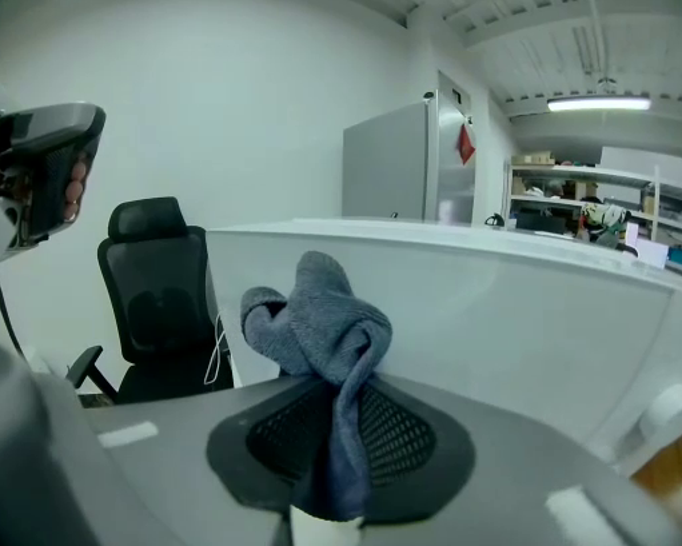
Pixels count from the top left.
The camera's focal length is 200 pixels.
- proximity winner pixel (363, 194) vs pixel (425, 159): pixel (425, 159)
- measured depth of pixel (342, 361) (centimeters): 9.7
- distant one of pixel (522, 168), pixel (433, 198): pixel (522, 168)
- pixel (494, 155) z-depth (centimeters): 192.6
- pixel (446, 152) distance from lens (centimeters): 64.9
